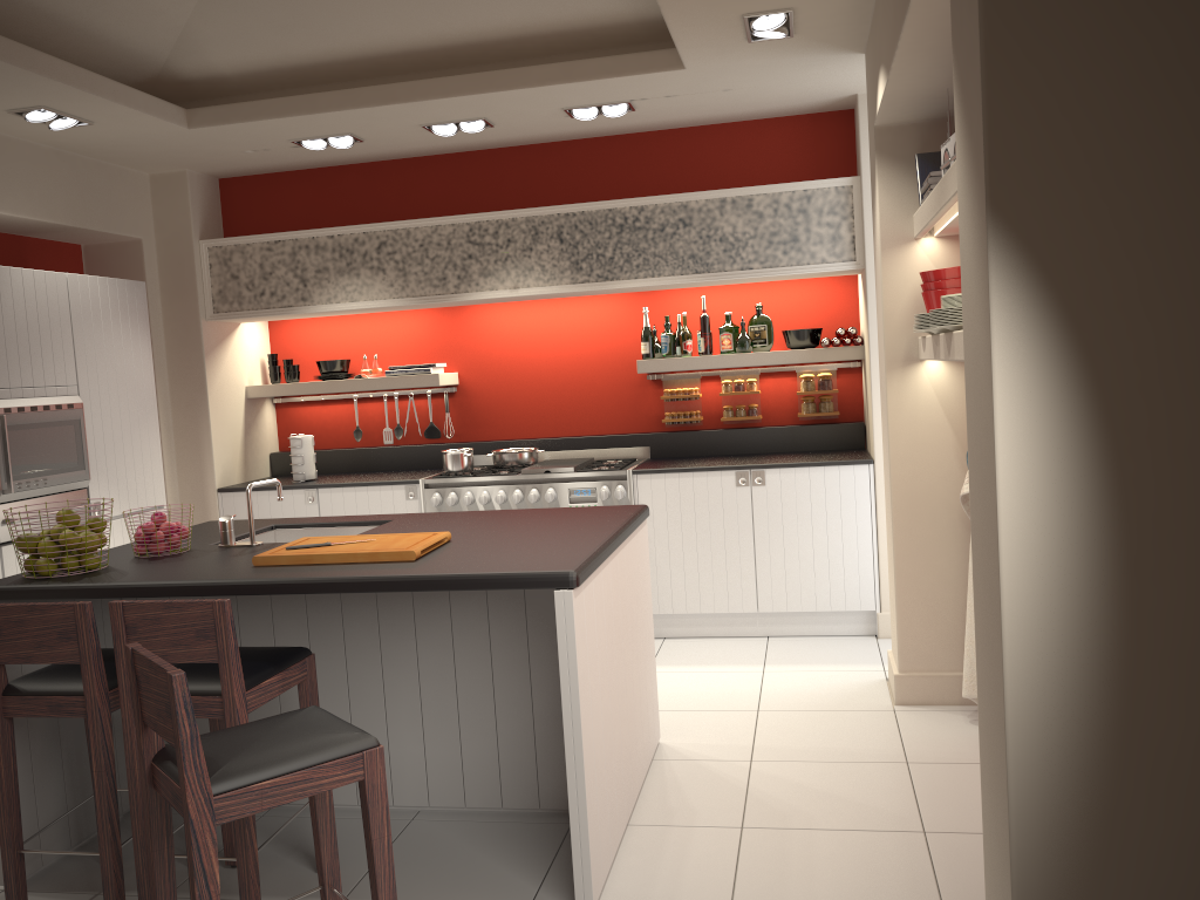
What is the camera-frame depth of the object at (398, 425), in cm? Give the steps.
Edges: (395, 395), (400, 439)
True span across the view ≈ 30.7 cm
Span in the image = √((400 - 395)² + (439 - 395)²) = 44 px
Focal length ≈ 1040 px
Depth = focal length · true span / span in the image = 1040 · 30.7 / 44 = 725.6 cm
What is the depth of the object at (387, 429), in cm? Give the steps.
Edges: (384, 394), (384, 445)
True span across the view ≈ 35.2 cm
Span in the image = 445 - 394 = 51 px
Depth = focal length · true span / span in the image = 1040 · 35.2 / 51 = 717.8 cm
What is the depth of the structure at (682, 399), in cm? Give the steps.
Edges: (681, 373), (681, 425)
True span across the view ≈ 33.3 cm
Span in the image = 425 - 373 = 52 px
Depth = focal length · true span / span in the image = 1040 · 33.3 / 52 = 666.0 cm
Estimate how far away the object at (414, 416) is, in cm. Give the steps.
Edges: (414, 393), (417, 434)
True span across the view ≈ 28.2 cm
Span in the image = √((417 - 414)² + (434 - 393)²) = 41 px
Depth = focal length · true span / span in the image = 1040 · 28.2 / 41 = 715.3 cm
